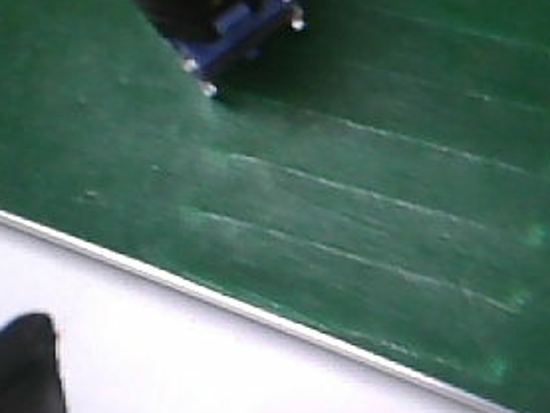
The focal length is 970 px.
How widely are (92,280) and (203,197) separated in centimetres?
8.8

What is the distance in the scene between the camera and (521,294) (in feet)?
0.687

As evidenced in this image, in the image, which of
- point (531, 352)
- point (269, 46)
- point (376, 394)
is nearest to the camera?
point (531, 352)

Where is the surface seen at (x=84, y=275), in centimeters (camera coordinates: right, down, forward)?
(-5.7, 2.0, 30.4)

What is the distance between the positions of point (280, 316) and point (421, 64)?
66mm

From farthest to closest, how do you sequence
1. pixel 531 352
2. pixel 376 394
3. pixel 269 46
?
pixel 376 394, pixel 269 46, pixel 531 352

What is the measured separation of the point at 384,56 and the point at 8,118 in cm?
9.2

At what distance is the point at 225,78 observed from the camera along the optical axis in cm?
23.3

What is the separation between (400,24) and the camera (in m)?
0.227

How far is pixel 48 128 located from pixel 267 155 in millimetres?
54

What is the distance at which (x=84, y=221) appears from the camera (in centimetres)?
23.2

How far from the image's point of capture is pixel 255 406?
0.939 feet

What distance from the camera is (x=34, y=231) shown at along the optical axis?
9.45 inches

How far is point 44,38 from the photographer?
0.799 feet

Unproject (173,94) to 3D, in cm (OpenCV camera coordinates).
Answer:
(-2.4, -2.7, 23.4)

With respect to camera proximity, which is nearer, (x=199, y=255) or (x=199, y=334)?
(x=199, y=255)

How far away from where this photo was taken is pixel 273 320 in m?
0.225

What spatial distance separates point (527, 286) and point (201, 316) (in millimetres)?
115

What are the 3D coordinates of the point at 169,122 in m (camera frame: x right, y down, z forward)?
(-0.025, -0.020, 0.233)

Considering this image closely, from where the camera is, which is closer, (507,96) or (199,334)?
(507,96)

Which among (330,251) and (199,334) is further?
(199,334)

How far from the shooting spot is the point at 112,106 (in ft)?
0.776

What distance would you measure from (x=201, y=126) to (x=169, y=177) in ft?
0.046
